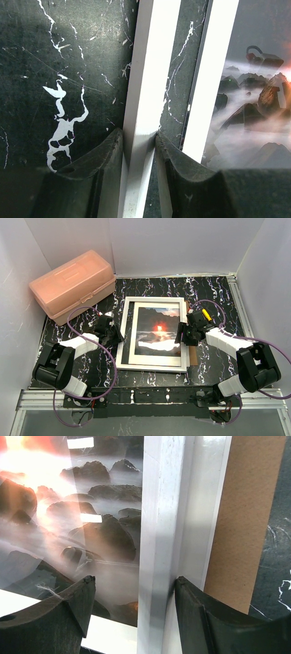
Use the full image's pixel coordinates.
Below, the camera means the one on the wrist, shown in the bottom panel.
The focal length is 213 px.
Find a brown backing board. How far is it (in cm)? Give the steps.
Location: (245, 524)
Endpoints: (218, 514), (267, 525)
Size in the image = √((267 - 218)² + (525 - 514)²) = 50 px
Actual size ≈ 3.0 cm
Depth = focal length × actual size / size in the image = 213 × 3.0 / 50 = 12.8 cm
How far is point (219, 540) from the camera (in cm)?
14.1
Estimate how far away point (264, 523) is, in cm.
12.8
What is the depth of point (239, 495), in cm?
12.6
